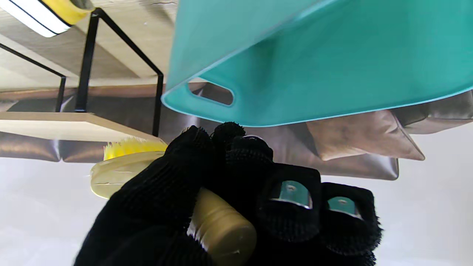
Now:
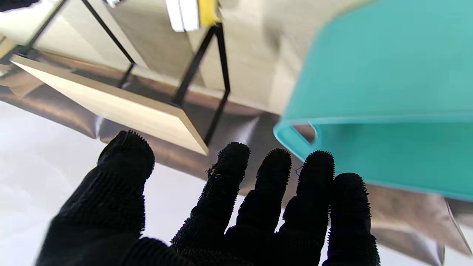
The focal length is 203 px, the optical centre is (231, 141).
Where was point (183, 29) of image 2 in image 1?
[54, 33]
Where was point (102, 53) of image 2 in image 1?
[32, 76]
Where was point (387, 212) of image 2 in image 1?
[337, 142]
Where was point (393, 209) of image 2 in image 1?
[343, 137]
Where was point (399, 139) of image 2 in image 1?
[304, 73]
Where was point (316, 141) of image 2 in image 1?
[232, 100]
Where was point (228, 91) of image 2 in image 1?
[161, 74]
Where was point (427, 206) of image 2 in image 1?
[375, 125]
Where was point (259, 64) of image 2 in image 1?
[166, 39]
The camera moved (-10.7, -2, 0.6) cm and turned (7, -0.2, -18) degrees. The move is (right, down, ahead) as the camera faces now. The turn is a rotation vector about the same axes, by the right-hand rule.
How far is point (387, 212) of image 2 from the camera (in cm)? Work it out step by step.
Same point in image 1: (337, 142)
Lens distortion: small
Corrected for the turn = (337, 142) rotated by (-7, 0.2, 18) degrees = (330, 200)
Shift in x = 330 - 387 = -57 px
Pixels from centre = 330 - 231 = 99 px
Depth = (focal length × move right - pixels from centre × move ahead) / shift = (203 × (-10.7) - 99 × 0.6) / (-57) = (-2172.1 - 59.4) / (-57) = -2231.5 / (-57) = 39.1 cm
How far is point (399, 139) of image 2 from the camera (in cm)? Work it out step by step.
Same point in image 1: (304, 73)
Lens distortion: small
Corrected for the turn = (304, 73) rotated by (-7, 0.2, 18) degrees = (316, 124)
Shift in x = 316 - 399 = -83 px
Pixels from centre = 316 - 231 = 85 px
Depth = (focal length × move right - pixels from centre × move ahead) / shift = (203 × (-10.7) - 85 × 0.6) / (-83) = (-2172.1 - 51) / (-83) = -2223.1 / (-83) = 26.8 cm
